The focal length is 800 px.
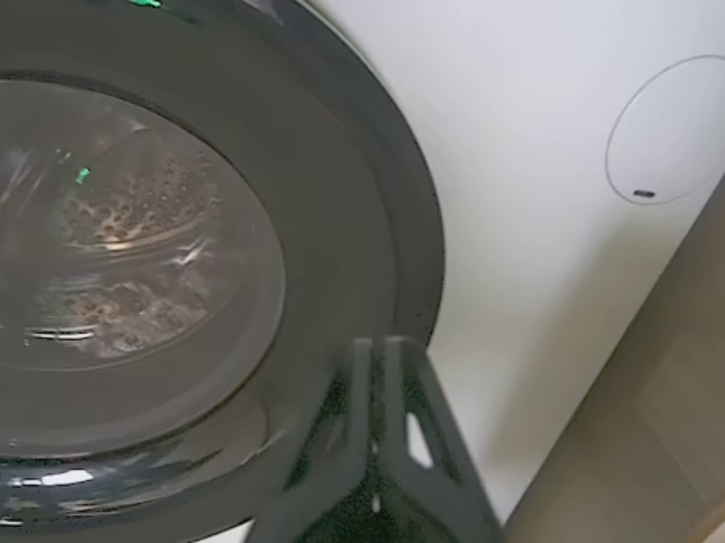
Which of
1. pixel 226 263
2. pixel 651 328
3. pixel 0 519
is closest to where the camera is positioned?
pixel 226 263

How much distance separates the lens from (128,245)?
1.660 feet

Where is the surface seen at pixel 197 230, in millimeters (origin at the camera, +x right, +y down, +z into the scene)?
(-105, -26, 505)

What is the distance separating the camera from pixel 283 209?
0.477 metres

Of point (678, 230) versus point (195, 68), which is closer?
point (195, 68)

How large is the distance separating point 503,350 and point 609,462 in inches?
6.73

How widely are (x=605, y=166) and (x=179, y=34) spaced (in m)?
0.301

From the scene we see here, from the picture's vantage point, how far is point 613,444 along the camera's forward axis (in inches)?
27.79

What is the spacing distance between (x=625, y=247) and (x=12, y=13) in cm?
43.4

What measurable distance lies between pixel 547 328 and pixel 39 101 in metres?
0.397

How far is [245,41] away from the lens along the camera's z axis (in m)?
0.395

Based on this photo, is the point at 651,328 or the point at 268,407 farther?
the point at 651,328

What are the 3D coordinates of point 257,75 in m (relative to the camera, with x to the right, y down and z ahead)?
(-0.055, -0.102, 0.410)

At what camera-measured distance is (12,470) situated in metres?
0.575

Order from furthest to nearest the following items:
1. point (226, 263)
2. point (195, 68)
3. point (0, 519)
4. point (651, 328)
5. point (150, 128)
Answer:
point (651, 328) > point (0, 519) > point (226, 263) > point (150, 128) > point (195, 68)

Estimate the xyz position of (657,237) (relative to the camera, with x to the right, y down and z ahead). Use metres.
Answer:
(0.220, -0.026, 0.593)

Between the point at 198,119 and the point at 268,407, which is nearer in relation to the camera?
the point at 198,119

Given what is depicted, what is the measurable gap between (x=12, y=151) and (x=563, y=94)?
331 millimetres

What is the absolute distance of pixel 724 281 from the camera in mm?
613

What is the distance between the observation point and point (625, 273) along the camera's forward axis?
0.607m

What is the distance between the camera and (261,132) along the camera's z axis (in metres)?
0.436

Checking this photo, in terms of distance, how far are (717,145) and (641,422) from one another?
0.818ft

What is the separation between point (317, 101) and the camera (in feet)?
1.384
